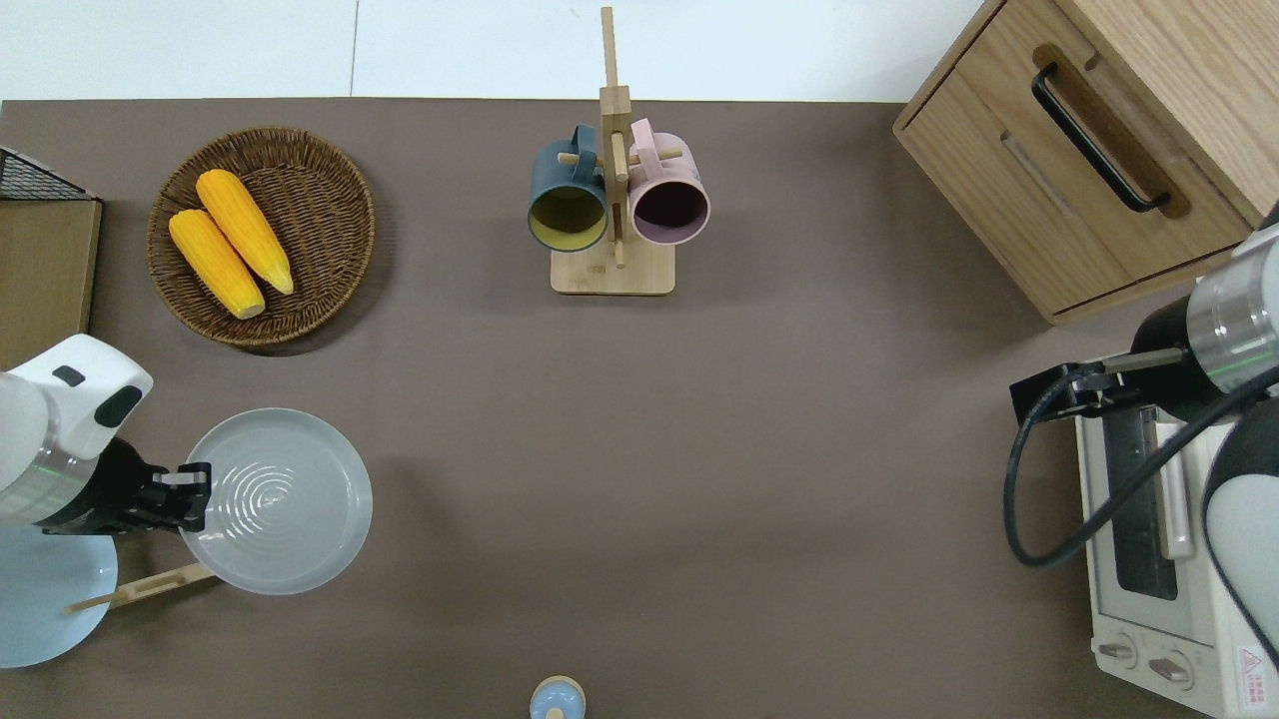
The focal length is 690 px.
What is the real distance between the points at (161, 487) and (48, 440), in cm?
11.6
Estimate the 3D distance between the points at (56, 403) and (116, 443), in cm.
6.7
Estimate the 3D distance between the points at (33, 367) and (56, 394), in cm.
3.2
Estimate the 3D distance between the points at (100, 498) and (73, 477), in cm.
4.0
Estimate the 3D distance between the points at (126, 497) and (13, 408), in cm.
11.9
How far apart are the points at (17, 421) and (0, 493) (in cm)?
4.4
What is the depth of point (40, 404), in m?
0.43
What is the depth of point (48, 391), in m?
0.45
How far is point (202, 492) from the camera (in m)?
0.55
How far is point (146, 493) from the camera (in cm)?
52.8
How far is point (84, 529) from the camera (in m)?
0.49
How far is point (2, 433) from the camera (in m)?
0.40
